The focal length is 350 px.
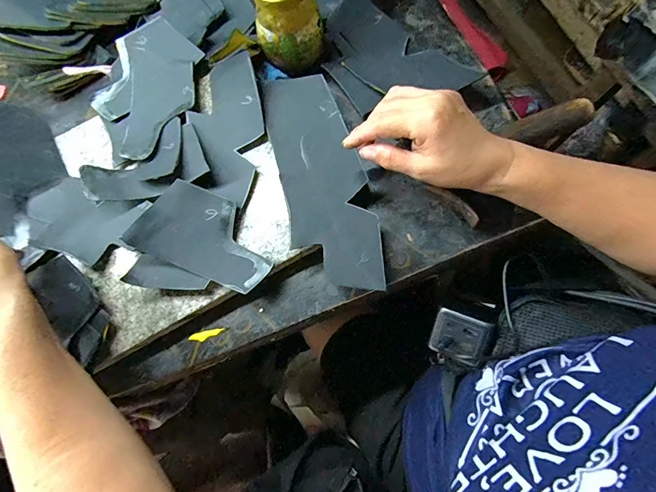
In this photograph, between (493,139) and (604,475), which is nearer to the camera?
(604,475)

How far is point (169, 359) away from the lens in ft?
1.140

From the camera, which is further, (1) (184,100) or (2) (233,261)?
(1) (184,100)

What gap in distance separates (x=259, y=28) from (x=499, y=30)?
1036 millimetres

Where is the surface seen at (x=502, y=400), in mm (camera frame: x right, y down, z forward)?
(147, 130, 295)

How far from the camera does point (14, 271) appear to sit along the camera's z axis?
26.4cm

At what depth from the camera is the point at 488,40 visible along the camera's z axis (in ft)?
3.837

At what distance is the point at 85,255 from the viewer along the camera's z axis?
35.6cm

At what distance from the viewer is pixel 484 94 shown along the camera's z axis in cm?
38.2

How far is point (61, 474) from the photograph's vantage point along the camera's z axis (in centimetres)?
21.6

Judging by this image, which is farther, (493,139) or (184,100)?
(184,100)

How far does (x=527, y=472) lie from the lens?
222 millimetres

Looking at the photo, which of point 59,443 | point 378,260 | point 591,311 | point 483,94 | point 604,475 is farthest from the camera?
point 483,94

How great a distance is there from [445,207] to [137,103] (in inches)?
14.26

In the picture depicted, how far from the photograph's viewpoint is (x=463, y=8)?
4.043 feet

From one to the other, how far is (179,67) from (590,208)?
1.453 feet

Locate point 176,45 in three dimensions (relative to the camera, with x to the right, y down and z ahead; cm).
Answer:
(-17.5, -23.2, 40.6)

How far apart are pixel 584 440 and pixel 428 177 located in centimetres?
20.9

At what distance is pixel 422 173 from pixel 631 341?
19.2 cm

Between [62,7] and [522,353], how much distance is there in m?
0.662

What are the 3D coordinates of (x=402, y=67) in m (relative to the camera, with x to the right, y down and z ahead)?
(0.084, -0.202, 0.398)

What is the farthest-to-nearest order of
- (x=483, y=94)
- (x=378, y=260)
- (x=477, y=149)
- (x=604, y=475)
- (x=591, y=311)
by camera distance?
(x=483, y=94)
(x=591, y=311)
(x=378, y=260)
(x=477, y=149)
(x=604, y=475)

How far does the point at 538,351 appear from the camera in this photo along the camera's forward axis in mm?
307
